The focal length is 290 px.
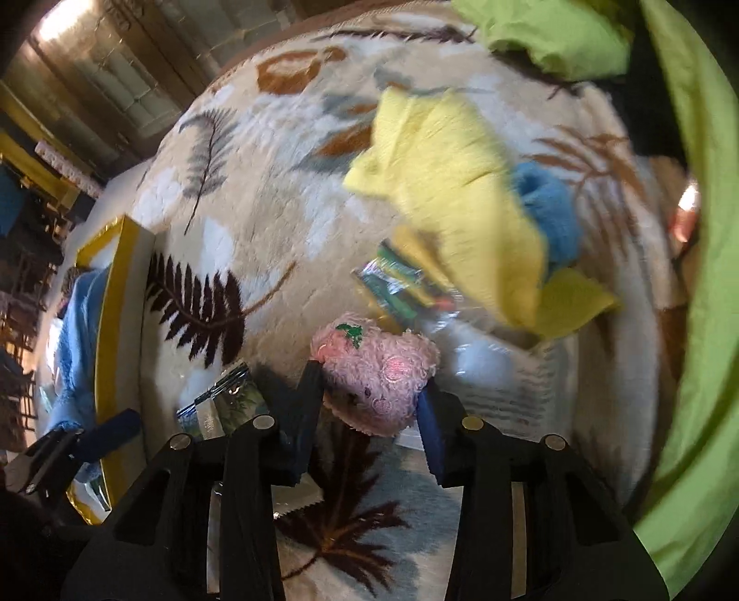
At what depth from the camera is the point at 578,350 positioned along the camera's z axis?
116mm

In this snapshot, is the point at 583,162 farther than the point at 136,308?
No

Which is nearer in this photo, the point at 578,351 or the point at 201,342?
the point at 578,351

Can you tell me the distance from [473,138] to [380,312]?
0.097 m

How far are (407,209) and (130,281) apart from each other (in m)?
0.225

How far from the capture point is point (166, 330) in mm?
179

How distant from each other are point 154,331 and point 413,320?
0.199m

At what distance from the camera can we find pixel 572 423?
10.4cm

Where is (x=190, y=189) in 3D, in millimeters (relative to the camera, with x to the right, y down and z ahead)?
(-167, -107, 219)

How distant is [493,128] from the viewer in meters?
0.163

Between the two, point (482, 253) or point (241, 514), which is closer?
point (241, 514)

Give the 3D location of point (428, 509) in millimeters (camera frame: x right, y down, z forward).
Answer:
(31, 101, 111)

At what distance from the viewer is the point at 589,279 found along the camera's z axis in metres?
0.113

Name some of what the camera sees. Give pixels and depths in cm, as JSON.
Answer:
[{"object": "pink plush toy", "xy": [377, 375], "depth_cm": 10.7}, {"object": "leaf-print blanket", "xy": [277, 194], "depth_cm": 17.9}]

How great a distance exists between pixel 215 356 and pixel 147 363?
0.280ft

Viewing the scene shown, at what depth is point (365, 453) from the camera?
0.415 feet

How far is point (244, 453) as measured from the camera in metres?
0.063

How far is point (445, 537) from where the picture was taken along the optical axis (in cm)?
10.3
